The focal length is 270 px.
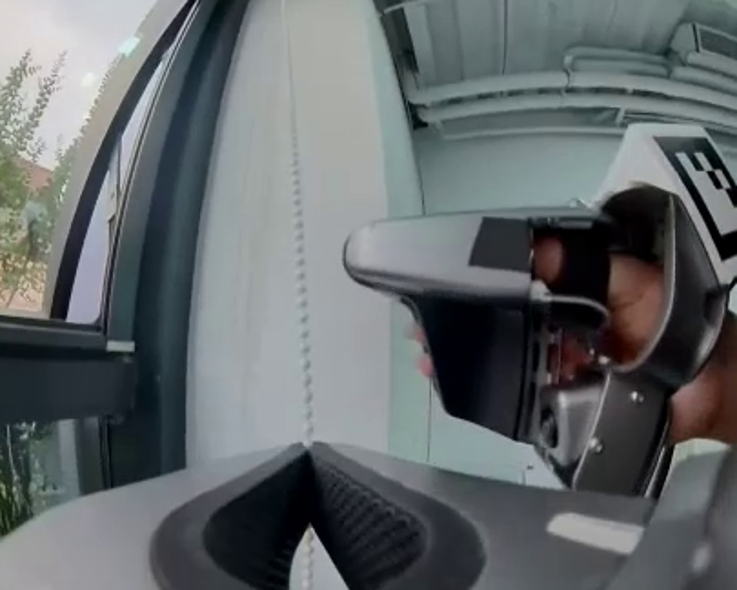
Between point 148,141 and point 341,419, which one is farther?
point 148,141

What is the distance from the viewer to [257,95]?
0.995 ft

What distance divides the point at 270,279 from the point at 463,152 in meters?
2.067

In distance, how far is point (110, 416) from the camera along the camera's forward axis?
0.205 m

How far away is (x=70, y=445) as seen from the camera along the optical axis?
24.8cm

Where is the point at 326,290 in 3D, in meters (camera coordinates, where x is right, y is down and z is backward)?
(-0.035, -0.004, -0.229)

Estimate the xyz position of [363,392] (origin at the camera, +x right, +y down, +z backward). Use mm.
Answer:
(-3, 75, -206)

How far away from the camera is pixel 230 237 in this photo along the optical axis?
27.2cm

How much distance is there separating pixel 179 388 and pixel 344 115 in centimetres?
34.0

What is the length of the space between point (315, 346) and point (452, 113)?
2.023 m

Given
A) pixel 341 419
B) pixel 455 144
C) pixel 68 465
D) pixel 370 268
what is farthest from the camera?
pixel 455 144

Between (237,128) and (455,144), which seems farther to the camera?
(455,144)

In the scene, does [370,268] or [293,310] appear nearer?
[370,268]

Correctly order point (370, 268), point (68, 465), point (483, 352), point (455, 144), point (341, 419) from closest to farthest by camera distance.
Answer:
point (370, 268) < point (483, 352) < point (341, 419) < point (68, 465) < point (455, 144)

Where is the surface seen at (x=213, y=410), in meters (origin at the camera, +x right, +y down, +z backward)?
(-0.157, 0.121, -0.241)

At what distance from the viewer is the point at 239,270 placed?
261 millimetres

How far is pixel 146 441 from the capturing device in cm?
21.6

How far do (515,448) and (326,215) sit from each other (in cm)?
146.9

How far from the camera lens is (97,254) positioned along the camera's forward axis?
266mm

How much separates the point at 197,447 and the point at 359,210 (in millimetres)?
299

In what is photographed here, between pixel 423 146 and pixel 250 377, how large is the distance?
7.017 feet

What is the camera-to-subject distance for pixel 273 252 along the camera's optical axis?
9.95 inches

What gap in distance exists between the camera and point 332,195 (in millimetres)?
243
